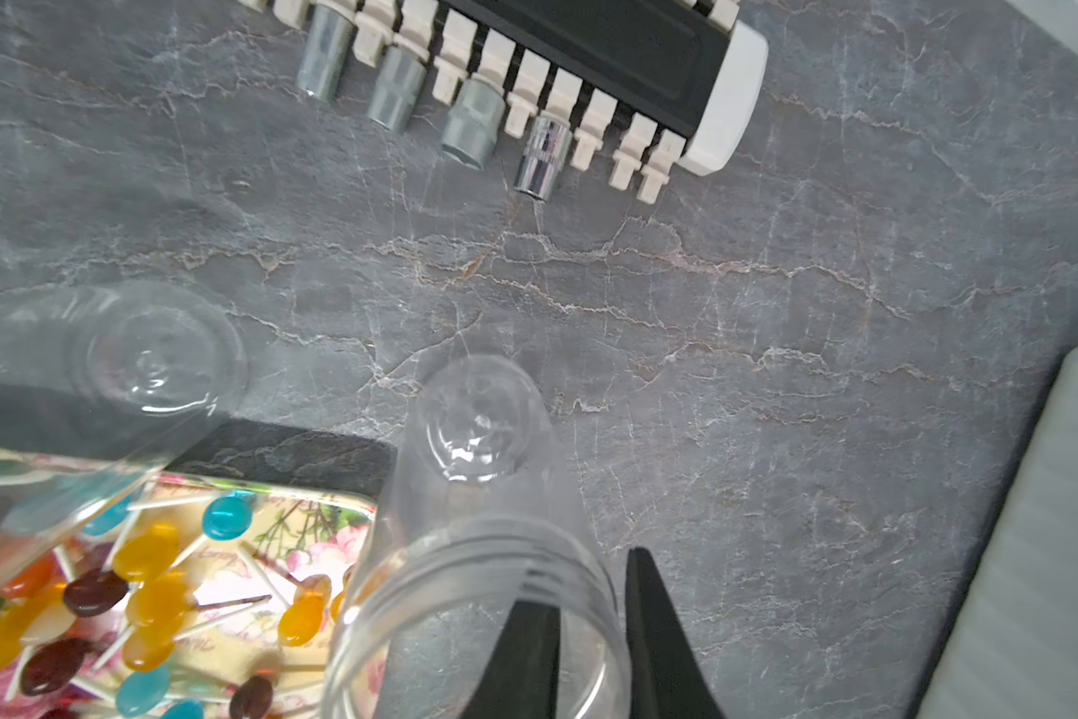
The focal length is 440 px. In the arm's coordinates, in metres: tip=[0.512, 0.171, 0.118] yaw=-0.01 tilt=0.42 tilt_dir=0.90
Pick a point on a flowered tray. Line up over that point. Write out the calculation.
Flowered tray: at (305, 534)
Going straight down, the gripper lands at: (527, 434)
Gap right in the picture ≈ -0.087 m
Gap up in the picture ≈ -0.029 m
Picture right, in the arm's axes = (cos(yaw), sin(yaw)) = (cos(-0.01), sin(-0.01)) = (1.000, -0.010)
Picture up, in the arm's axes = (-sin(yaw), cos(yaw)) = (0.010, 1.000)
Move = gap right × picture right + gap up × picture up = -0.087 × (1.000, -0.010) + (-0.029) × (0.010, 1.000) = (-0.087, -0.028) m
Target = tip + move = (0.512, 0.171) + (-0.087, -0.028) = (0.425, 0.143) m
Length of the move = √((-0.087)² + (-0.028)²) = 0.091 m
Lined up before the move (within 0.02 m)? 0.091 ≥ 0.02, so no
